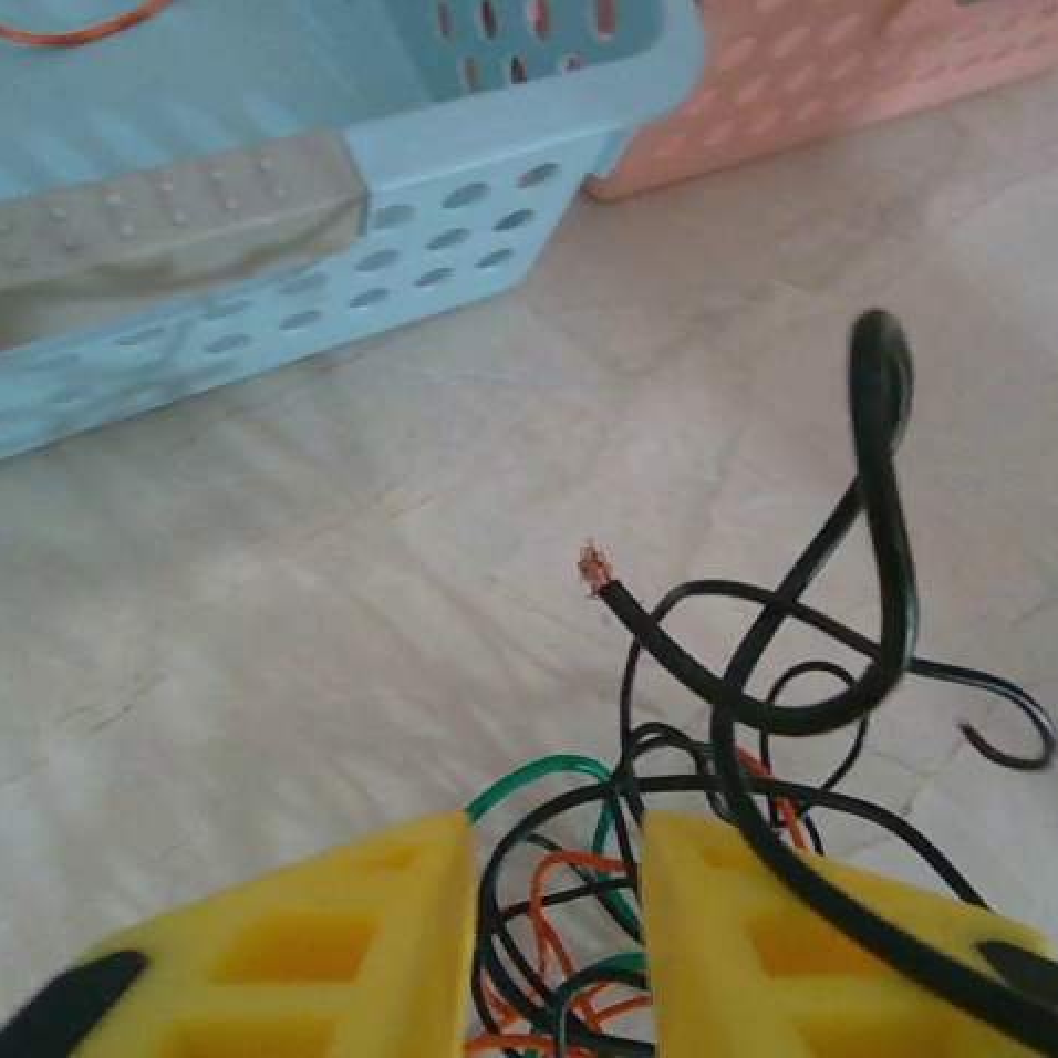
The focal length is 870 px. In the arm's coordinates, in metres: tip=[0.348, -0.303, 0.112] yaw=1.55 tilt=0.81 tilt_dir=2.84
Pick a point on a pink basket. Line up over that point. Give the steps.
Pink basket: pixel (806, 67)
Going straight down, the gripper lands at: (425, 837)
Gap right in the image ≈ 0.073 m
Gap up in the image ≈ 0.167 m
Image right, in the arm's axes = (cos(yaw), sin(yaw)) = (cos(1.55), sin(1.55)) = (0.021, 1.000)
Image up, in the arm's axes = (-sin(yaw), cos(yaw)) = (-1.000, 0.021)
Move = gap right · image right + gap up · image up = 0.073 · (0.021, 1.000) + 0.167 · (-1.000, 0.021) = (-0.165, 0.077) m
Target = tip + move = (0.348, -0.303) + (-0.165, 0.077) = (0.183, -0.226) m
Length of the move = √((-0.165)² + 0.077²) = 0.182 m
Lined up before moving (within 0.02 m)? 0.182 ≥ 0.02, so no
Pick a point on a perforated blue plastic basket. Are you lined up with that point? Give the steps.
Perforated blue plastic basket: pixel (107, 229)
Going straight down, the gripper lands at: (425, 837)
Gap right in the image ≈ -0.055 m
Gap up in the image ≈ 0.072 m
Image right, in the arm's axes = (cos(yaw), sin(yaw)) = (cos(1.55), sin(1.55)) = (0.021, 1.000)
Image up, in the arm's axes = (-sin(yaw), cos(yaw)) = (-1.000, 0.021)
Move = gap right · image right + gap up · image up = -0.055 · (0.021, 1.000) + 0.072 · (-1.000, 0.021) = (-0.073, -0.053) m
Target = tip + move = (0.348, -0.303) + (-0.073, -0.053) = (0.275, -0.356) m
Length of the move = √((-0.073)² + (-0.053)²) = 0.090 m
Lined up (within 0.02 m)? 0.090 ≥ 0.02, so no
